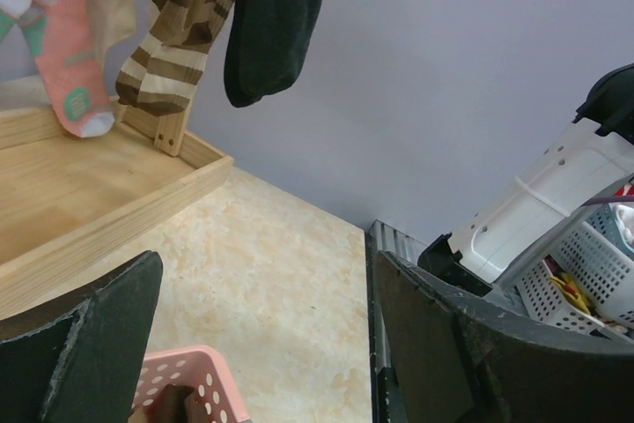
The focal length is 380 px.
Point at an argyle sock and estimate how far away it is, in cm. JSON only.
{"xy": [54, 22], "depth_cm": 48.5}
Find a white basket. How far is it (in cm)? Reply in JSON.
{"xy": [599, 266], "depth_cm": 67.3}
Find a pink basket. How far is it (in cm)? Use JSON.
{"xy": [191, 366], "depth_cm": 29.8}
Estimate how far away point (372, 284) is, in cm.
63.4
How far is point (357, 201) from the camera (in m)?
0.813
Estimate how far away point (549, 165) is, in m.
0.398
